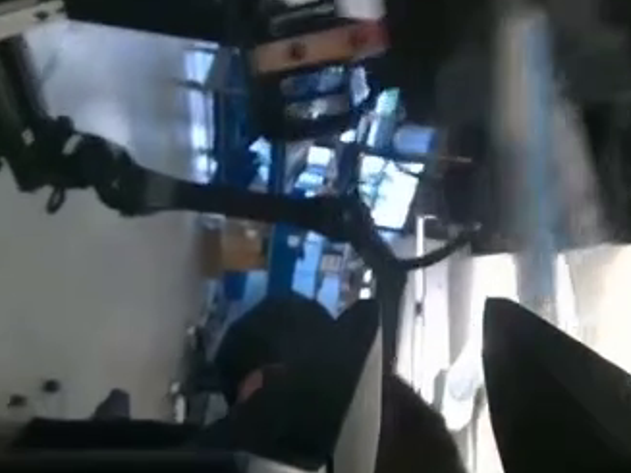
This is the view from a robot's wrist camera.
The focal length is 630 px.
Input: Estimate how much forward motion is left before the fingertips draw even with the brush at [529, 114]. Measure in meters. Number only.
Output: 0.029
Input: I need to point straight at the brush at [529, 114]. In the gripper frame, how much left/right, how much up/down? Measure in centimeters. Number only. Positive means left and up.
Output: [-1.9, 3.2]
